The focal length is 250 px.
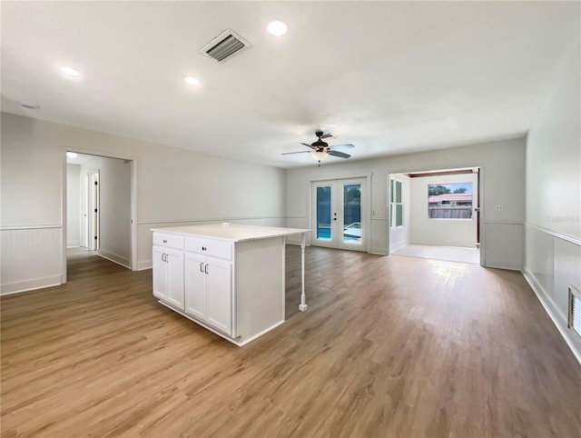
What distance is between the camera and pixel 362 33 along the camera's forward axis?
188 centimetres

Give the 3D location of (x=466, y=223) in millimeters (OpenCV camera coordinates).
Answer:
(5589, 159, 8000)

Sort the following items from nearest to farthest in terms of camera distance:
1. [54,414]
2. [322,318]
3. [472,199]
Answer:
[54,414] → [322,318] → [472,199]

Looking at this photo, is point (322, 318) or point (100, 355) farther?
point (322, 318)

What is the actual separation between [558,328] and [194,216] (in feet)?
20.0

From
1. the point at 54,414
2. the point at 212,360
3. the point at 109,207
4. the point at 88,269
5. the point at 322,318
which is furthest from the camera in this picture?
the point at 109,207

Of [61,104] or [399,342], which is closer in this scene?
[399,342]

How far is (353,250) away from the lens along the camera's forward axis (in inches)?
281

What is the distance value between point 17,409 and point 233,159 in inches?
232

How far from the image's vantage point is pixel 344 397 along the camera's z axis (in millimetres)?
1643

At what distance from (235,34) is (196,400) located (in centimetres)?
257

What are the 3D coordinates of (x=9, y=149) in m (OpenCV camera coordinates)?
(-3.99, -0.99, 3.57)

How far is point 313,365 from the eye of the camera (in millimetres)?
1972

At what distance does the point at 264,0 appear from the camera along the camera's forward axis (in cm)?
158

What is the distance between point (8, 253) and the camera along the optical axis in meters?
3.59

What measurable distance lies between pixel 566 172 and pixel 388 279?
2595 millimetres

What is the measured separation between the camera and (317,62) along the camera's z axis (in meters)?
2.25

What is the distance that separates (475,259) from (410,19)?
604 centimetres

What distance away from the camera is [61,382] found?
5.83 feet

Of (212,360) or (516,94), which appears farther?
(516,94)

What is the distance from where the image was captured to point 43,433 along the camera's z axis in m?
1.37

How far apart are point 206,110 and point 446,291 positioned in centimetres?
427

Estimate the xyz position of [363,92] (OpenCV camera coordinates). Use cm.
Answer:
(82, -143, 284)
